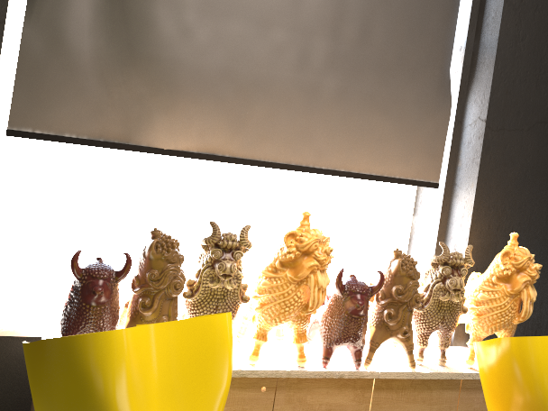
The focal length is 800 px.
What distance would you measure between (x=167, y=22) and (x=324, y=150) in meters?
1.00

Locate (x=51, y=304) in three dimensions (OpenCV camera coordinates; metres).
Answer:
(-1.00, 0.44, 3.75)

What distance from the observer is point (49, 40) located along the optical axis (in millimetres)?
3439

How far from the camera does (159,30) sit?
3.57 metres

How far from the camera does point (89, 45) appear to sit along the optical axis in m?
3.50

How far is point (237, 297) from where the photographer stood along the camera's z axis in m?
3.28

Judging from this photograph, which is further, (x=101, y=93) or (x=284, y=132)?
(x=284, y=132)

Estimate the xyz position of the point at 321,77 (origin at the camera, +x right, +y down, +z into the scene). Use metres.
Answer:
(0.23, -0.63, 3.90)

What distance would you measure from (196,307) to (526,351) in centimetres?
128

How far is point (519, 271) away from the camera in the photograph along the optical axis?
365 cm

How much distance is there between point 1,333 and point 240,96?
145 cm

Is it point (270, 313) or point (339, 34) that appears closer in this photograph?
point (270, 313)

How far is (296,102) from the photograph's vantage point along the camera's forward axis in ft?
12.7

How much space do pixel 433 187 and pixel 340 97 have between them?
74 centimetres

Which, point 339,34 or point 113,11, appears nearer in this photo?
point 113,11

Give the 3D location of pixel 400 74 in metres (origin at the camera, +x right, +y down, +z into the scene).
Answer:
(0.66, -0.68, 4.06)

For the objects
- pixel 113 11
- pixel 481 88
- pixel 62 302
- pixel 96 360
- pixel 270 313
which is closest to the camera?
pixel 96 360

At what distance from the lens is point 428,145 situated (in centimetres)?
417

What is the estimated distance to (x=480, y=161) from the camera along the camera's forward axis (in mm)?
4048

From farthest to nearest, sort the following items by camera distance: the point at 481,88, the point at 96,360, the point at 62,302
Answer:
the point at 481,88 > the point at 62,302 > the point at 96,360

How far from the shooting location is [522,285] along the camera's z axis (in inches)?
143

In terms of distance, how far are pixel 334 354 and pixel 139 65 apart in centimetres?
157

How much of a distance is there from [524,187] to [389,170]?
0.73m
